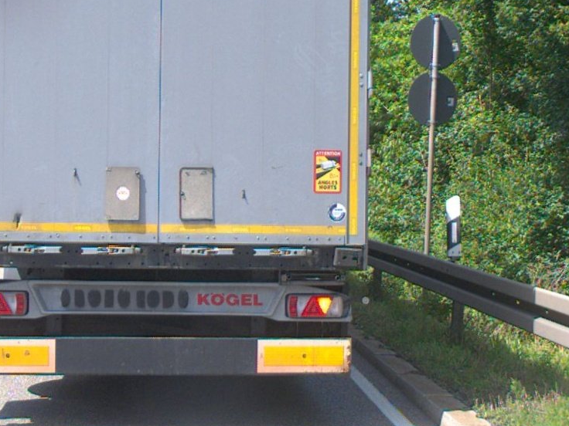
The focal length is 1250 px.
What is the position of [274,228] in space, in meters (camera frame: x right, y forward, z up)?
(-0.07, 7.49, -0.08)

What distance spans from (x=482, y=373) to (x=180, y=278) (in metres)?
3.59

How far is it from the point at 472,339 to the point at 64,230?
4774 millimetres

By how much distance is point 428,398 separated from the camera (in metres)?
8.59

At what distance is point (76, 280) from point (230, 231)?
1.98m

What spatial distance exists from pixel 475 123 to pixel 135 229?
13.1 meters

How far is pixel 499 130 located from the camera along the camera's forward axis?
19.7 m

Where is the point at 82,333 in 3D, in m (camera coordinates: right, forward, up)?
(-1.35, 8.31, -0.77)

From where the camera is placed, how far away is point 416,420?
8110mm

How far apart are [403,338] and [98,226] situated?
4.37m

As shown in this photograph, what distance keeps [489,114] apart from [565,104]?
15.9 feet

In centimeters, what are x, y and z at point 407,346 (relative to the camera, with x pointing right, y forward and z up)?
(104, 1060, -108)

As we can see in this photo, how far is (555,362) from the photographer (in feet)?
31.8

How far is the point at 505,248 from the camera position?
50.8ft

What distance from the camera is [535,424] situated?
738 centimetres

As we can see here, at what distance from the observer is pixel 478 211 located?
18.2m

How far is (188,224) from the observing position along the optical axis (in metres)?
7.42

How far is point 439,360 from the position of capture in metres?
9.95
